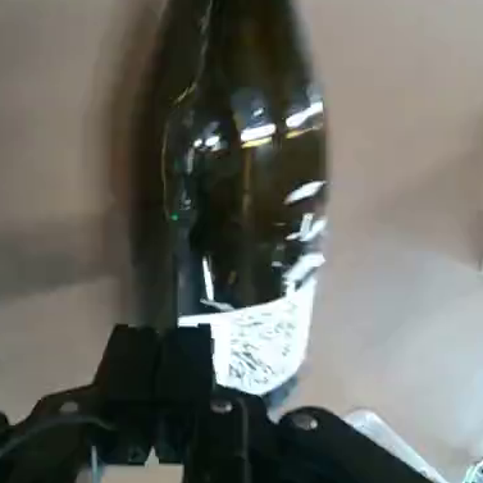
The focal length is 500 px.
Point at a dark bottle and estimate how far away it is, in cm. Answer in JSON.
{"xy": [231, 183], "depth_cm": 17.8}
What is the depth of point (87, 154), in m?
0.224
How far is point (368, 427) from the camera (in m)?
0.479
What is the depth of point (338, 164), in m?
0.318
